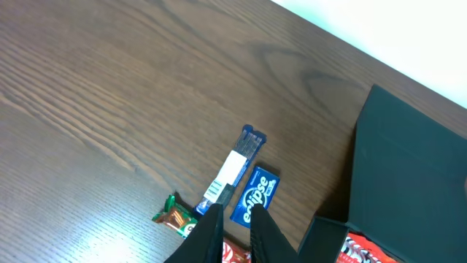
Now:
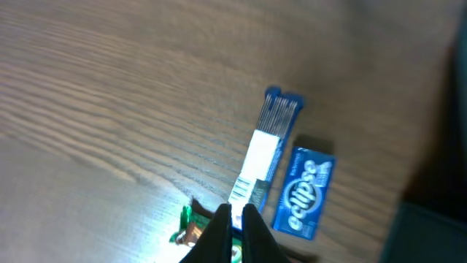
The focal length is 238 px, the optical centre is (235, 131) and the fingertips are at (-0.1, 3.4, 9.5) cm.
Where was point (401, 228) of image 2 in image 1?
[312, 232]
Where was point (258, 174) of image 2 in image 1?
[228, 180]
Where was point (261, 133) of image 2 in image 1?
[236, 153]
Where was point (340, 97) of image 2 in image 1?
[289, 142]
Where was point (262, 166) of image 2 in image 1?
[232, 175]
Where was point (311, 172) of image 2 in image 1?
[263, 185]
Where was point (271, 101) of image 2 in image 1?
[245, 134]
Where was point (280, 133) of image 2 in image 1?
[248, 155]
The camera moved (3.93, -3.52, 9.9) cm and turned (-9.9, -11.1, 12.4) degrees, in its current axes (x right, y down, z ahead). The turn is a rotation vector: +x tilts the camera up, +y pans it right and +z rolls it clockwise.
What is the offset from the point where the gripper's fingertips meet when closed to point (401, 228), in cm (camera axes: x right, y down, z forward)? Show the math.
In image 1: (312, 232)
Lens distortion: small
Corrected for the turn = (312, 232) rotated by (9.9, 11.1, -12.4) degrees = (378, 169)
Disparity in y = 169 - 228 = -59 px
Pixels from centre = 169 - 131 = 38 px
Depth = (focal length × move down - pixels from centre × move ahead) / disparity = (238 × (-3.52) - 38 × 9.9) / (-59) = (-837.76 - 376.2) / (-59) = -1213.96 / (-59) = 20.6 cm
Right of the camera ≈ 14.6 cm
Down from the camera ≈ 8.4 cm
Offset = (right, down, depth) - fingertips = (14.6, 8.4, 20.6) - (-0.1, 3.4, 9.5) = (14.7, 5.0, 11.1) cm
Between the fingers? no
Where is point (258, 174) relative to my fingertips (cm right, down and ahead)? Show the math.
In image 1: (228, 180)
Lens distortion: small
Corrected for the turn = (228, 180) rotated by (9.9, 11.1, -12.4) degrees = (280, 134)
Disparity in y = 134 - 174 = -40 px
Pixels from centre = 134 - 131 = 3 px
Depth = (focal length × move down - pixels from centre × move ahead) / disparity = (238 × (-3.52) - 3 × 9.9) / (-40) = (-837.76 - 29.7) / (-40) = -867.46 / (-40) = 21.7 cm
Right of the camera = (x - centre x) × depth / focal length = (258 - 235) × 21.7 / 238 = 2.1 cm
Down from the camera = (y - centre y) × depth / focal length = (174 - 131) × 21.7 / 238 = 3.9 cm
Offset = (right, down, depth) - fingertips = (2.1, 3.9, 21.7) - (-0.1, 3.4, 9.5) = (2.2, 0.5, 12.2) cm
Between the fingers? no
